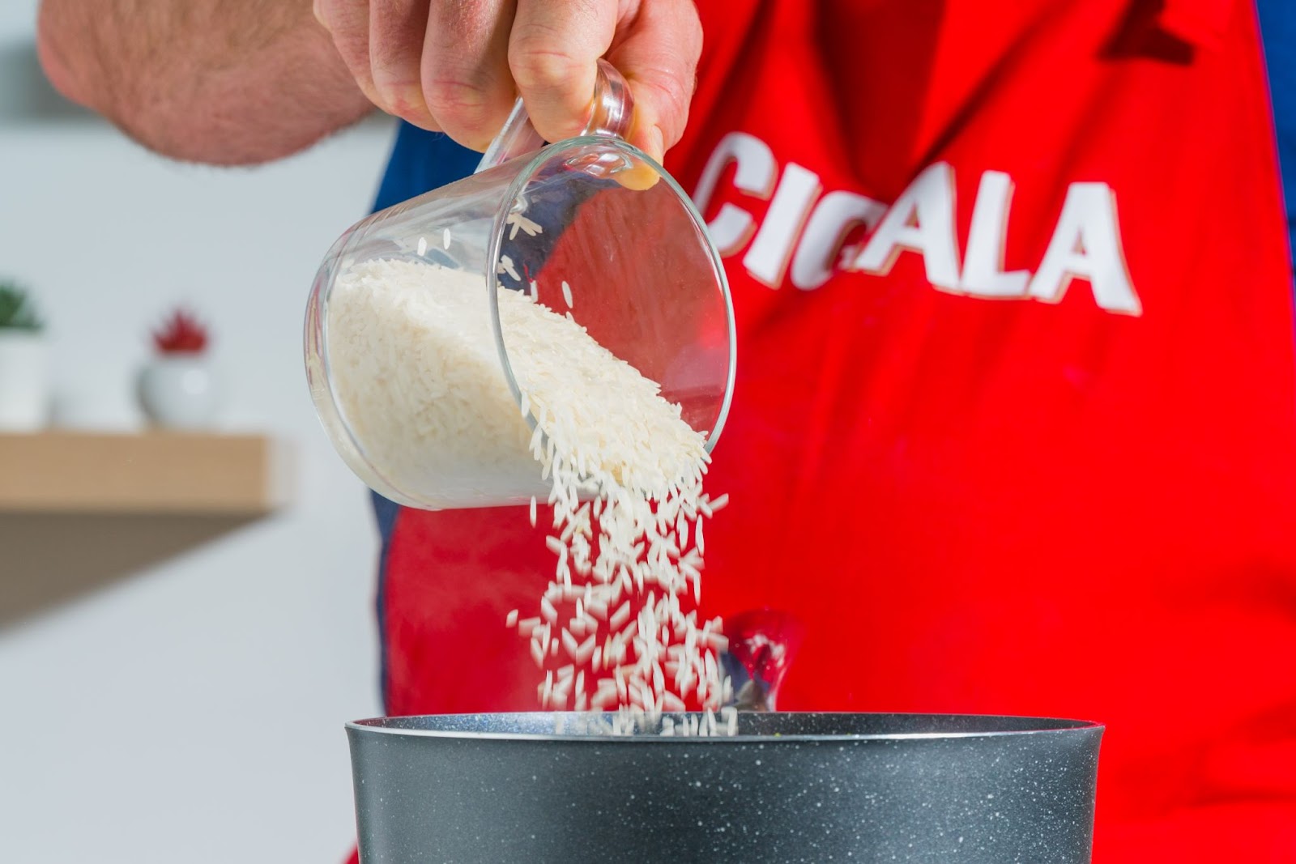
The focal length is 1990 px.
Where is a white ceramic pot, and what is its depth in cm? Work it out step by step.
Pixel: (179, 391)
Edges: (144, 367), (214, 417)
Size in the image = sqrt((214 - 144)**2 + (417 - 367)**2) = 86 px
Actual size ~ 6.1 cm
Distance = focal length * actual size / size in the image = 1990 * 6.1 / 86 = 141.2 cm
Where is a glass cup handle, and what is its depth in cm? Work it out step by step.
Pixel: (599, 123)
Edges: (477, 166), (630, 93)
Size in the image = sqrt((630 - 477)**2 + (166 - 93)**2) = 170 px
Actual size ~ 4.7 cm
Distance = focal length * actual size / size in the image = 1990 * 4.7 / 170 = 55.0 cm
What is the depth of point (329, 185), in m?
1.542
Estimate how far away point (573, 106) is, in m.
0.527
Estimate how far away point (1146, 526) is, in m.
0.679
